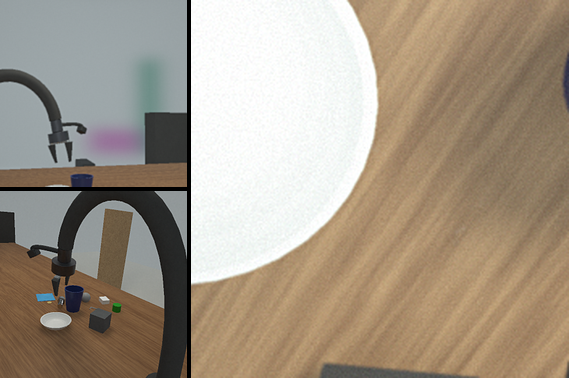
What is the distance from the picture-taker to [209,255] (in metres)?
0.233

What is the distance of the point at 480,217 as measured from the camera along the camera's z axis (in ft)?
0.863

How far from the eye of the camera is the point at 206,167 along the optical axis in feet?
0.776

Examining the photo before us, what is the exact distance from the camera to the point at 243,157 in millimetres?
236

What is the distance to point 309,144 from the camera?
0.229m

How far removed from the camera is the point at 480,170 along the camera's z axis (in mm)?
255
